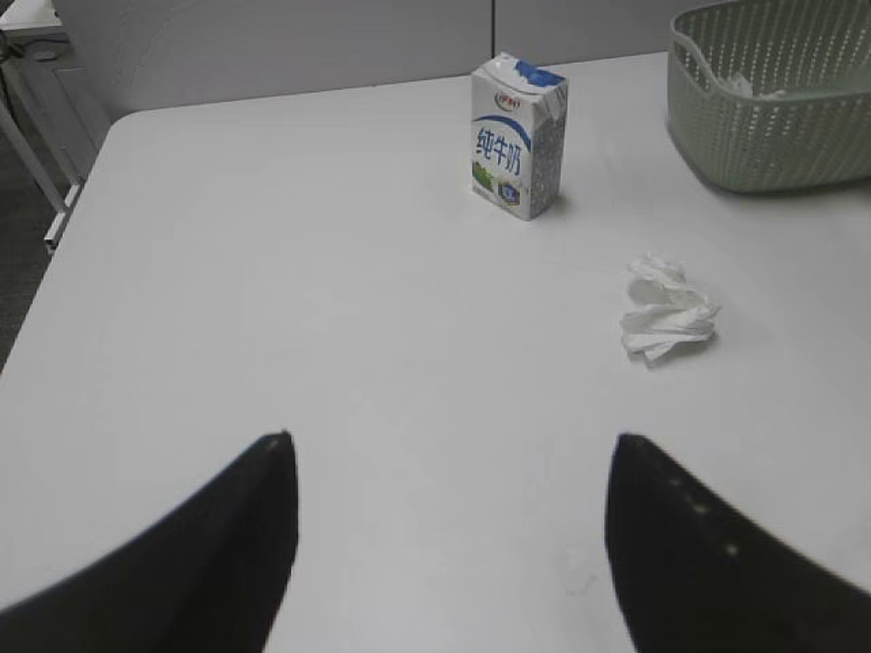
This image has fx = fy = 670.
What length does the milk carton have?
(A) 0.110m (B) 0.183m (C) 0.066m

A

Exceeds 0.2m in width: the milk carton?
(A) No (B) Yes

A

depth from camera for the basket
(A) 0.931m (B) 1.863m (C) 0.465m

C

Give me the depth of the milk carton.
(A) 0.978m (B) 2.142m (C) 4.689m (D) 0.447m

D

